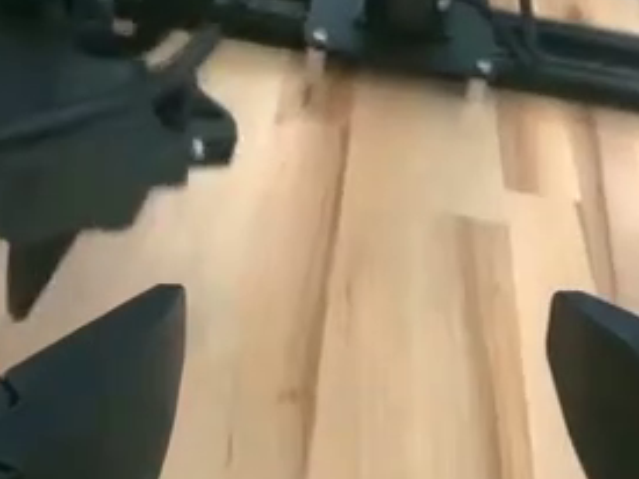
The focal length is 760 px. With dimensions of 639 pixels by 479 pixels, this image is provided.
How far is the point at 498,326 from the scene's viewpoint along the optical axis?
0.365 meters

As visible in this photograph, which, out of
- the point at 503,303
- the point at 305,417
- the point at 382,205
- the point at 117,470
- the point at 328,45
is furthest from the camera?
the point at 328,45

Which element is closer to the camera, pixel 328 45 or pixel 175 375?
pixel 175 375

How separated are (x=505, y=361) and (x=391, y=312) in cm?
5.6

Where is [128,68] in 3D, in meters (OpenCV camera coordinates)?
(-0.056, -0.051, 0.219)

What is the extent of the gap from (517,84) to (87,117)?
0.366 meters

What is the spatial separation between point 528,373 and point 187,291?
6.32 inches

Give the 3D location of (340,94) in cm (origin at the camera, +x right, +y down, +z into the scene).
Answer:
(1.3, -9.2, 47.2)

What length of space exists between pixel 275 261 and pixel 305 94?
0.140 metres

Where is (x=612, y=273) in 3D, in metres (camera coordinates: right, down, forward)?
(0.154, 0.017, 0.400)

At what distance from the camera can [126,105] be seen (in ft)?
0.675

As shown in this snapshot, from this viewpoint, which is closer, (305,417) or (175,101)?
(175,101)

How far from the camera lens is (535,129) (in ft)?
1.562

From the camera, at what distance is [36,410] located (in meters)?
0.069

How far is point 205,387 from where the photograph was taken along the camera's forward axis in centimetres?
32.0

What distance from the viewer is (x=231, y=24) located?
1.604 feet

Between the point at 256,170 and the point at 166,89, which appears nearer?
the point at 166,89

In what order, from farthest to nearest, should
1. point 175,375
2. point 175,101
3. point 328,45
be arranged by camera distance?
1. point 328,45
2. point 175,101
3. point 175,375

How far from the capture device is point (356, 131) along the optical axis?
449mm

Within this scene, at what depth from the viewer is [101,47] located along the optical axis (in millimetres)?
222

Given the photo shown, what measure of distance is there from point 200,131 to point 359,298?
0.122 m

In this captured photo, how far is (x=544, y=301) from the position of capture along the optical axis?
0.379 m

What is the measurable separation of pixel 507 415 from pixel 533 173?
16.8 centimetres
